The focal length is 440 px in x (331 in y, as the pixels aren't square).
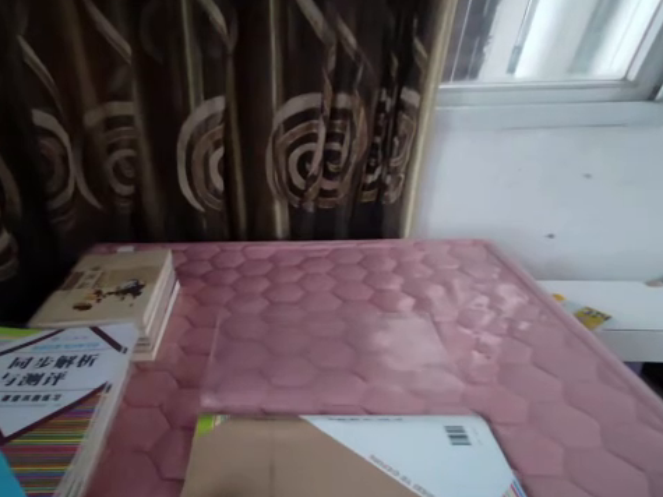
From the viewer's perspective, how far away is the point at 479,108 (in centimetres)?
96.2

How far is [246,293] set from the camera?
690 mm

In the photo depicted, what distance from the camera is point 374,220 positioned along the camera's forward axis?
911 millimetres

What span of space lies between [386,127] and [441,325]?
441 millimetres

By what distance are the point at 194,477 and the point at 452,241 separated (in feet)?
2.281

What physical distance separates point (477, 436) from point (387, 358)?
15.3 centimetres

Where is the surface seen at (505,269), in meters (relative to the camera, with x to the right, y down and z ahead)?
(0.287, 0.051, 0.808)

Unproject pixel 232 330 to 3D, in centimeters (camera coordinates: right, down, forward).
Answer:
(-14.2, 15.4, 60.1)

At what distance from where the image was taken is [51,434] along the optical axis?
333mm

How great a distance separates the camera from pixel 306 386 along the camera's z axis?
0.509m

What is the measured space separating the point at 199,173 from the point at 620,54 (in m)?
0.998

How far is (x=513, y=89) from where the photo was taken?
970 millimetres

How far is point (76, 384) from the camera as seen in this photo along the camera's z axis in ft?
1.282

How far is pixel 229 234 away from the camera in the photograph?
89.9cm

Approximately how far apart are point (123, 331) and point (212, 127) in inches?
17.65

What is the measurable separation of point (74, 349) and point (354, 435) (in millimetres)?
321

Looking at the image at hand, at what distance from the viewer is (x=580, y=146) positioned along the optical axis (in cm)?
104.4

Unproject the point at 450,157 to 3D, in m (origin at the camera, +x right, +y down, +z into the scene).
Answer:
(0.240, -0.252, 0.998)
